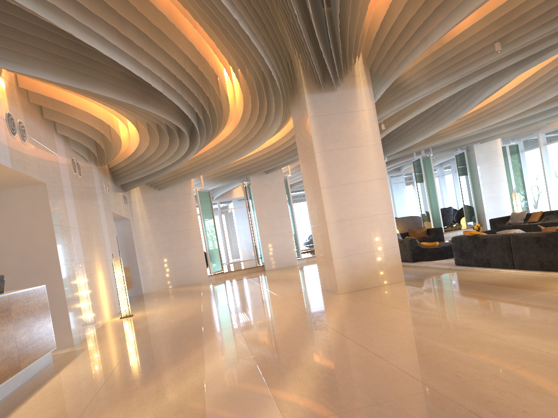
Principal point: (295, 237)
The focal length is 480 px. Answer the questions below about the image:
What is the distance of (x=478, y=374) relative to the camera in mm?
3330

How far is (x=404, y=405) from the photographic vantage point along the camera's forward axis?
301 cm

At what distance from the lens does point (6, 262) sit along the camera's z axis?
7.42 m

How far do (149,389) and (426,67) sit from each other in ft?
24.8

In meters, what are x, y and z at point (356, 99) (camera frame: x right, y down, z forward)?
(1.08, -2.44, 8.56)

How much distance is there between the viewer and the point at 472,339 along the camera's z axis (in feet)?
13.8

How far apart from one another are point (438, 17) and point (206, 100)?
4.68 meters

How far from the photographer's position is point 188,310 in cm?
975

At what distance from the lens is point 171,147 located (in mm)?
11832

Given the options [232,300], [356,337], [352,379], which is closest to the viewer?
[352,379]

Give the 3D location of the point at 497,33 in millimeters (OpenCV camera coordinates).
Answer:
(3183, -3217, 7634)

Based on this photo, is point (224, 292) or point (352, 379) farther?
point (224, 292)

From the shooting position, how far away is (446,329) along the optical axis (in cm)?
473

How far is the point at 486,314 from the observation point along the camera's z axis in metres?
5.04

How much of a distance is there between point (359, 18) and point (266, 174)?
11061 mm

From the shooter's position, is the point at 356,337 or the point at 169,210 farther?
the point at 169,210

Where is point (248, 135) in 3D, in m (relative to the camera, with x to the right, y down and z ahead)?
(-1.19, -2.54, 12.13)

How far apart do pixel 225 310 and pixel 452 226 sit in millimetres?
18591

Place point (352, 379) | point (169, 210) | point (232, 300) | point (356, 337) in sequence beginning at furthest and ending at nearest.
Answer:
point (169, 210) > point (232, 300) > point (356, 337) > point (352, 379)

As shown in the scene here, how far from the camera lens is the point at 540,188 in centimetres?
2007

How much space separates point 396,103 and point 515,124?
325 inches

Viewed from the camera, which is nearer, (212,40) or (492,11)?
(212,40)

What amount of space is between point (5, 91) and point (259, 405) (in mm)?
5648
